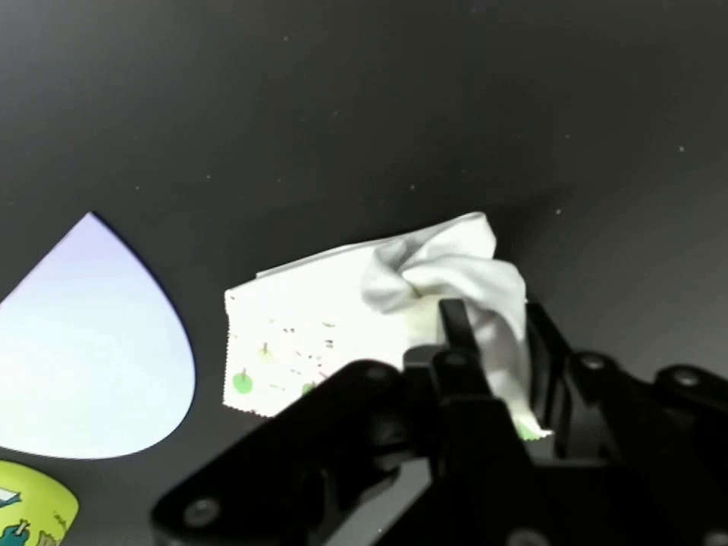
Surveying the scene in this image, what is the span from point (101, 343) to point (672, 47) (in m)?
0.298

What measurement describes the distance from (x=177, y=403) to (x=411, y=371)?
9.51 inches

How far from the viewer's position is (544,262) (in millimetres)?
232

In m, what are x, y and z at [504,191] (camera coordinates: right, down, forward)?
(0.055, -0.032, 0.213)

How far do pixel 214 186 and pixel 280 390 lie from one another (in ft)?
0.421

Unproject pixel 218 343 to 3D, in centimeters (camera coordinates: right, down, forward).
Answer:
(-7.6, 3.7, 29.6)

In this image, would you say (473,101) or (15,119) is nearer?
(473,101)

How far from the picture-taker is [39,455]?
0.403 meters

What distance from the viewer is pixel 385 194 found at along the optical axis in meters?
0.223

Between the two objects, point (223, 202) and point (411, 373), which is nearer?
point (411, 373)

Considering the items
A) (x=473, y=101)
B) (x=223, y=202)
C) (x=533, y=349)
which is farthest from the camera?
(x=223, y=202)

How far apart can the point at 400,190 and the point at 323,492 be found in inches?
5.53

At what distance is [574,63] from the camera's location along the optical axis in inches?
7.07

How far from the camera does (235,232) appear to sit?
0.247 metres

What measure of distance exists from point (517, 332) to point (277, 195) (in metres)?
0.118

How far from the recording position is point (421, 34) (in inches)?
7.17

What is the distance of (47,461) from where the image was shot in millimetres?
407

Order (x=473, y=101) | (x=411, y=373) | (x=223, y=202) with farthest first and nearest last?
(x=223, y=202) > (x=473, y=101) > (x=411, y=373)

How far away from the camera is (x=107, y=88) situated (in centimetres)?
21.3

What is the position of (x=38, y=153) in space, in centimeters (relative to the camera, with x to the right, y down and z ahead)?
(-13.4, -4.9, 23.7)

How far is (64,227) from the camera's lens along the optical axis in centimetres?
26.1

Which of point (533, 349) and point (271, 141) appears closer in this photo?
point (533, 349)

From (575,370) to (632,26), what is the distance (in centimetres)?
11.6
